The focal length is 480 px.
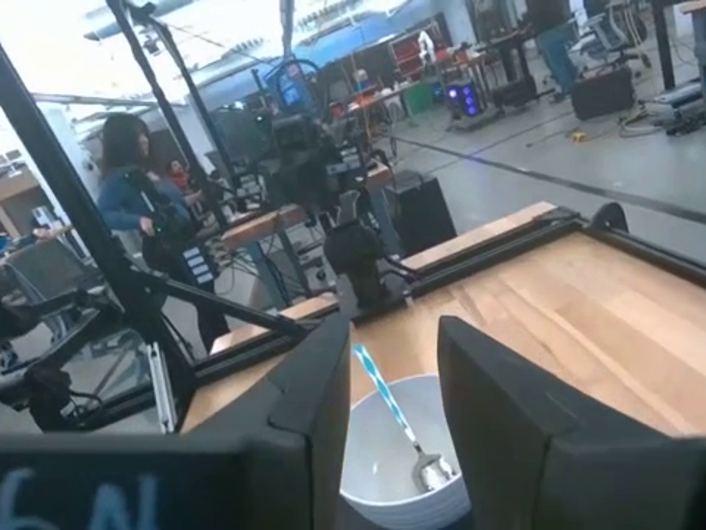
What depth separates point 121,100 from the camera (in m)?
3.752

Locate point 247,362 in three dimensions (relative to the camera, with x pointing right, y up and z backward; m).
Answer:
(-0.187, -0.174, -0.850)

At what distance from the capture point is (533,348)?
579 mm

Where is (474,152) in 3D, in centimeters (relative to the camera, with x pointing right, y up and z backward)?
(129.3, 119.9, -507.0)

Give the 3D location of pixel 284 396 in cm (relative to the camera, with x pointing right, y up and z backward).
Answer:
(-1.0, -1.9, -6.8)

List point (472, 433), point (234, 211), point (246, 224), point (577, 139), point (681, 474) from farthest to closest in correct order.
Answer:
point (577, 139) → point (234, 211) → point (246, 224) → point (472, 433) → point (681, 474)

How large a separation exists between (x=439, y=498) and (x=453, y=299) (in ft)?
1.470

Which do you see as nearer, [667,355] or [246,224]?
[667,355]

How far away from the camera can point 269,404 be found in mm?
66

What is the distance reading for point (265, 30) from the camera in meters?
4.313

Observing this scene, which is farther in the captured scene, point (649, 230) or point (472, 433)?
point (649, 230)

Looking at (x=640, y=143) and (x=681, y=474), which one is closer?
(x=681, y=474)

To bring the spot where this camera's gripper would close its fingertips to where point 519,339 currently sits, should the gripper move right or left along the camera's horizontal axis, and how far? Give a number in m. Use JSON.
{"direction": "right", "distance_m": 0.202}

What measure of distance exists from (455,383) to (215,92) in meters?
4.624

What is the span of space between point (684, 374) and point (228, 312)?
2.114 ft

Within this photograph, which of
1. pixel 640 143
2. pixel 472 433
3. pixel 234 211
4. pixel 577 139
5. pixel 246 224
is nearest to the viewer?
pixel 472 433

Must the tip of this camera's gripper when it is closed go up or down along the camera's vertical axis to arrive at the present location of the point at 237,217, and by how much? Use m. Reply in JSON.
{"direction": "up", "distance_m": 0.250}

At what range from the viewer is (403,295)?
2.675 ft

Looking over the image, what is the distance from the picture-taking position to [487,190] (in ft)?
13.316

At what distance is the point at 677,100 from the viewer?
3779 mm

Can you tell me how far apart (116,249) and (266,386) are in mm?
785

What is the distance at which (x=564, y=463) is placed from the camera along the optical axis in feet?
0.184

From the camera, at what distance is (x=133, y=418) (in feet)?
2.727

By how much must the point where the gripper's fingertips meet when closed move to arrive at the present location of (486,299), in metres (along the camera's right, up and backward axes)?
(0.193, -0.035, -0.620)

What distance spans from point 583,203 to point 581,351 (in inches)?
119.10

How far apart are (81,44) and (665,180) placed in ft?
14.066

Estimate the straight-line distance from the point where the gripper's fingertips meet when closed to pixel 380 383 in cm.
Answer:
39.0
